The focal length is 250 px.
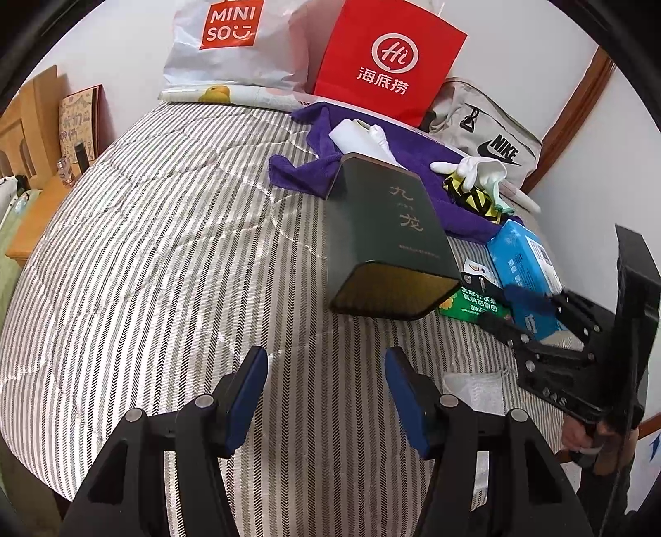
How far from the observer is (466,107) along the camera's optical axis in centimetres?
37.4

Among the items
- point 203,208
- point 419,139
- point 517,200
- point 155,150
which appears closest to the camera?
point 203,208

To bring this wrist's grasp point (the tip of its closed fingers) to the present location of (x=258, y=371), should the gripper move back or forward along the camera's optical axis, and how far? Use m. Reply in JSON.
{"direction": "back", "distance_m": 0.031}

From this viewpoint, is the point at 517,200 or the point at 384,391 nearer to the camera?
the point at 384,391

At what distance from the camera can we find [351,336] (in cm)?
17.5

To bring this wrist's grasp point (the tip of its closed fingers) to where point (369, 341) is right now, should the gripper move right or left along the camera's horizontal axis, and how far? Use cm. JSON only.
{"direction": "right", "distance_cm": 3.1}

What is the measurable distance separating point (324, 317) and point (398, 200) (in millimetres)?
98

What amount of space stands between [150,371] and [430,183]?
1.281 ft

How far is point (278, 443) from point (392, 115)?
0.534 metres

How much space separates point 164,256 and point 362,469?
203 mm

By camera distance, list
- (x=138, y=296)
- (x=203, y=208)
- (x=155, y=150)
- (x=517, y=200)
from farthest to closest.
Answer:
1. (x=517, y=200)
2. (x=155, y=150)
3. (x=203, y=208)
4. (x=138, y=296)

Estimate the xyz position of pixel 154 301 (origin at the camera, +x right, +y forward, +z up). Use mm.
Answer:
(-117, 144, -10)

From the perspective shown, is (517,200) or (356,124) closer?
(356,124)

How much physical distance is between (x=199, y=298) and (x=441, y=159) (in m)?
0.436

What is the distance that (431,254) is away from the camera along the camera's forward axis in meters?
0.149

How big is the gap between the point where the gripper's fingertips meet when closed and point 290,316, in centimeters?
4.8

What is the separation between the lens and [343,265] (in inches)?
6.13

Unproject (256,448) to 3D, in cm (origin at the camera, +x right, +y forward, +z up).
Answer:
(-4.0, 12.1, -9.3)

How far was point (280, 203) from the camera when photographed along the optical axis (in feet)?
0.733

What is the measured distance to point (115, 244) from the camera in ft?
0.495

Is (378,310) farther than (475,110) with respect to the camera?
No

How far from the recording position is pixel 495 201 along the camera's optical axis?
0.289m

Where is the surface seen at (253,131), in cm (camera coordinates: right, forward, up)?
(-9.6, 28.0, 20.5)

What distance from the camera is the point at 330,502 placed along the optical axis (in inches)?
4.46

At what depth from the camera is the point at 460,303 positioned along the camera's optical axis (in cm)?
21.7

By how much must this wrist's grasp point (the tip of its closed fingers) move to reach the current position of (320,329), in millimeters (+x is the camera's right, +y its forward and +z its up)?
(-4, 41, 6)
